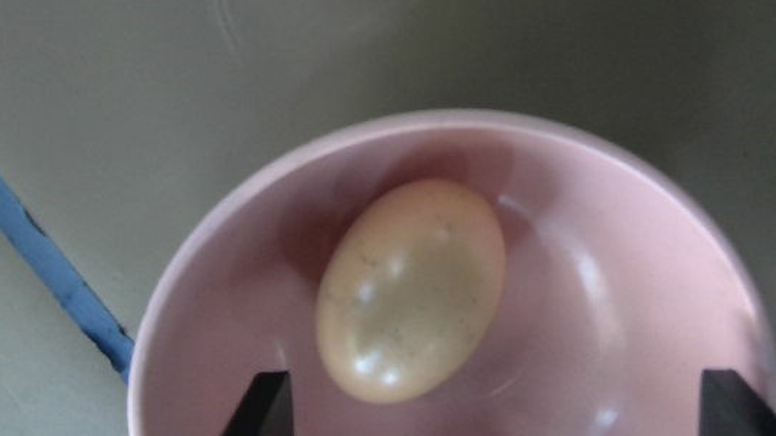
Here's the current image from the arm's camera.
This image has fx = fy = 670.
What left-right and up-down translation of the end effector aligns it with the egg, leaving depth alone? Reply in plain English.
0.019 m left and 0.025 m up in the end effector's frame.
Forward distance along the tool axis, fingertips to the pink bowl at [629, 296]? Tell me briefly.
About 0.012 m, forward only.
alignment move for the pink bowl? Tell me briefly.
Slide 0.036 m right and 0.018 m up.
